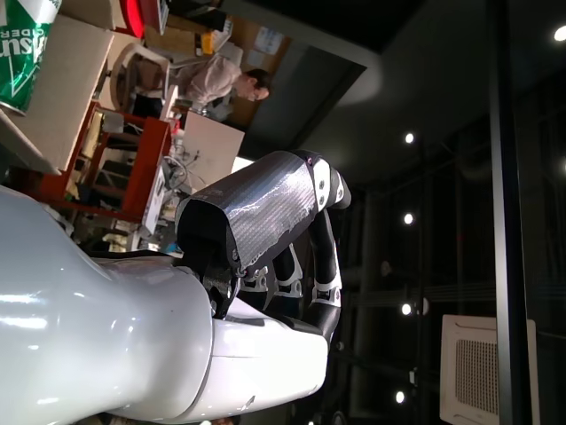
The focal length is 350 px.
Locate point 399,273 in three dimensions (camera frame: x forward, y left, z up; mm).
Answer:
(4503, -1501, -788)

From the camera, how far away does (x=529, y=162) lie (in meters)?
3.150

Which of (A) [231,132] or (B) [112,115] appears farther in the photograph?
(A) [231,132]

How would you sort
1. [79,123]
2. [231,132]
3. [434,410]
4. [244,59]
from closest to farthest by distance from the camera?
[79,123]
[231,132]
[434,410]
[244,59]

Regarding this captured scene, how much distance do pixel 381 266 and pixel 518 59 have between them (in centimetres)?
288.1

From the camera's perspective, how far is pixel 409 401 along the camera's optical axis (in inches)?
149.85

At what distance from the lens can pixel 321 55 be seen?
397.2 centimetres

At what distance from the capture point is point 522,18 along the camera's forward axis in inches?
106.02

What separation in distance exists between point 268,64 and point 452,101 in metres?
2.148

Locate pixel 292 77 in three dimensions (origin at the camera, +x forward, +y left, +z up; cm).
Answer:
(440.2, -11.7, 168.6)

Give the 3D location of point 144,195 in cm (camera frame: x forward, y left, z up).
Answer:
(133.6, 52.6, 6.4)

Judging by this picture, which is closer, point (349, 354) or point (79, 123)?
point (79, 123)

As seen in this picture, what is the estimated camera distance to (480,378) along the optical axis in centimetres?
267.3

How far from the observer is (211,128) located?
196.9 cm

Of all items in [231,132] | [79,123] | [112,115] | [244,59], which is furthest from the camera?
[244,59]

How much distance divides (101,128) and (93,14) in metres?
1.221

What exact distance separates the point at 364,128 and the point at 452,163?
45.29 inches

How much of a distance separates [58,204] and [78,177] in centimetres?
15.2

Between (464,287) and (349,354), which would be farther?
(349,354)

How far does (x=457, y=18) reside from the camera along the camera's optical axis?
9.364 ft

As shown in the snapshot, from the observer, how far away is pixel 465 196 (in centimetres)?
380.4

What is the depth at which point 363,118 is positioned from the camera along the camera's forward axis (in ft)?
14.287

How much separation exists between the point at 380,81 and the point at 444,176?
1403mm
